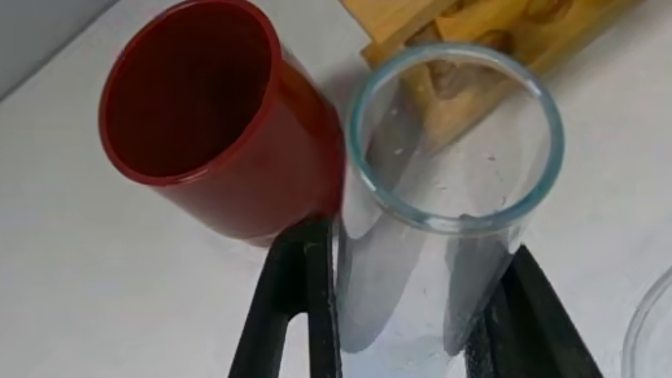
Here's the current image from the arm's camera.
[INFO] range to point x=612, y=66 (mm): 358
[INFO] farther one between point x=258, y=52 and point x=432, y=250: point x=258, y=52
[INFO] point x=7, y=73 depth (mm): 508
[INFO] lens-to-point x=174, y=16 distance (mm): 348
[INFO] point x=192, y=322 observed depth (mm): 395
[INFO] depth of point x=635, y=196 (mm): 332
